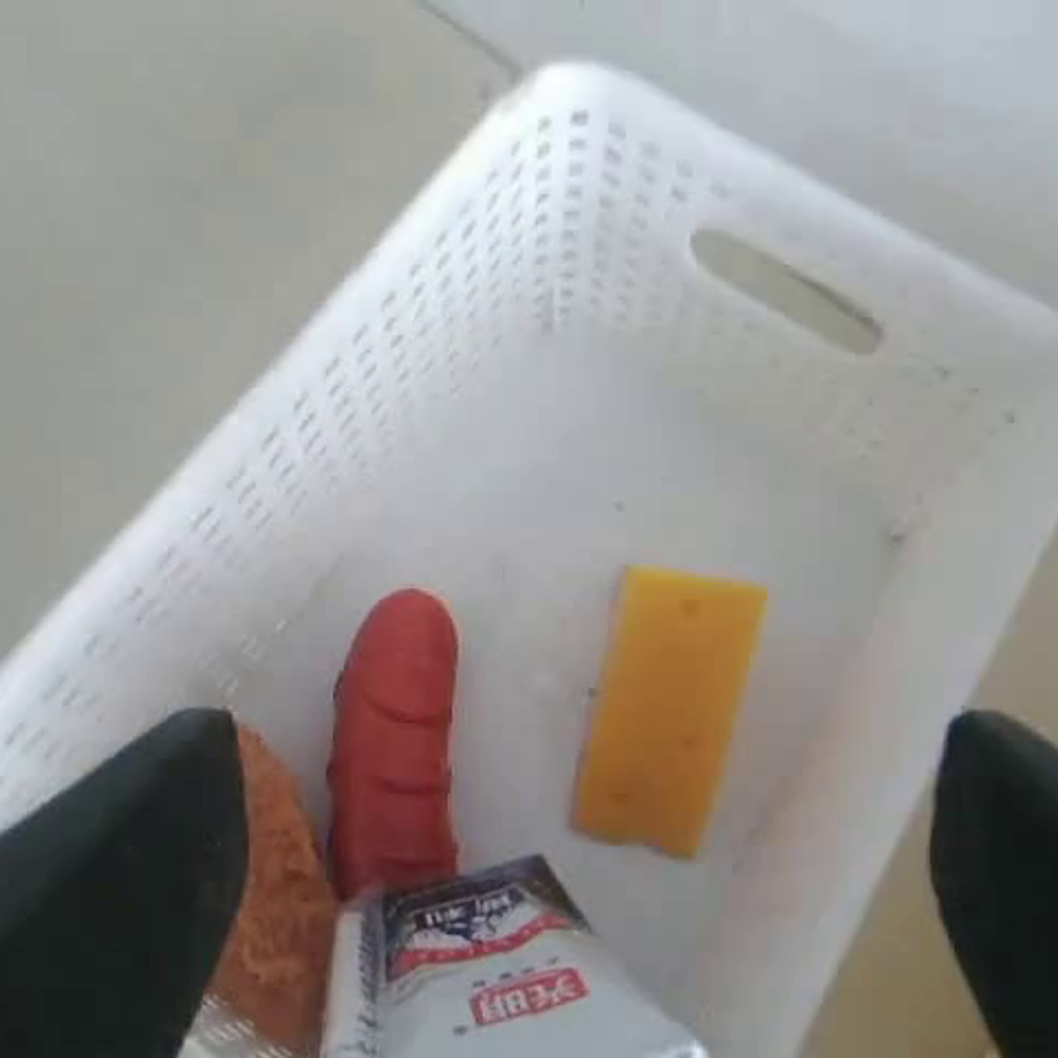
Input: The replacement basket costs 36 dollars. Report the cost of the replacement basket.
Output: 36 dollars
Input: is the yellow cheese slice at pixel x=668, y=706 thinner than 0.5 in across
(Y/N)
Output: N
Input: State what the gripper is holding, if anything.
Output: Nothing; its fingers are apart.
Input: What's the straight distance from the yellow cheese slice at pixel x=668, y=706 over to the red sausage at pixel x=395, y=739?
Output: 2.5 in
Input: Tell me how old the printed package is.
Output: I can't tell from the photo.
Input: Along the viewing direction, how far away is the red sausage at pixel x=395, y=739?
Output: 9.7 in
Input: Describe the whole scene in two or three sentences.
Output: A white plastic basket with perforated sides and a handle slot holds a red sausage-shaped item, a flat yellow-orange piece that looks like cheese, a rough orange-brown item and a printed package with Chinese characters on it. Two dark gripper fingers reach in from the left and right edges of the view.
